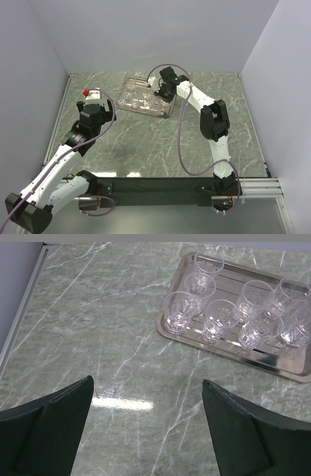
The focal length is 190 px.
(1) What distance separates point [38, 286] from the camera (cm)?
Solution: 45.5
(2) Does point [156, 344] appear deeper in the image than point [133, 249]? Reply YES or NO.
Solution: NO
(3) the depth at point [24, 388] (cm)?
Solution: 37.0
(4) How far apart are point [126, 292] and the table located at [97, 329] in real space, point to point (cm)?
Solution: 11.8
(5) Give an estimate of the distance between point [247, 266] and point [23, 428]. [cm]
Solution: 57.8
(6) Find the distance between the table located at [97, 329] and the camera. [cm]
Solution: 41.7
